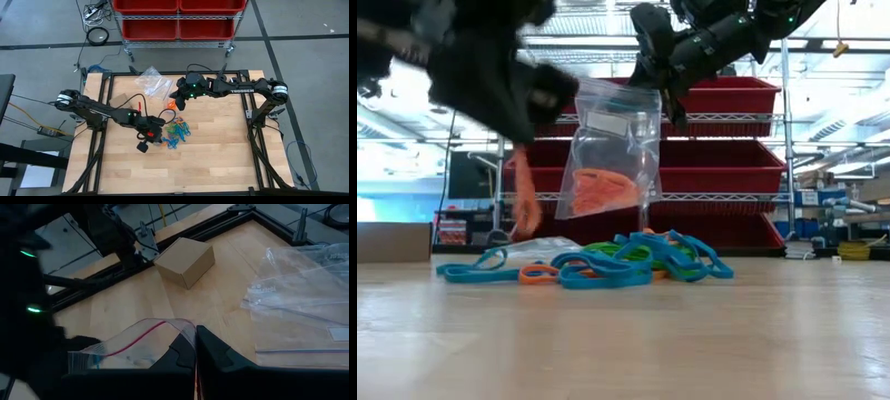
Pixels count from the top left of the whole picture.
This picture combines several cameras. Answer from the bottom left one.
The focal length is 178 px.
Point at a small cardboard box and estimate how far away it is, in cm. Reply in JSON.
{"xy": [185, 261], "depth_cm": 39.8}
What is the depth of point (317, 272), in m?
0.318
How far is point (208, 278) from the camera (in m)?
0.416
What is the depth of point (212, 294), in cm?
38.3
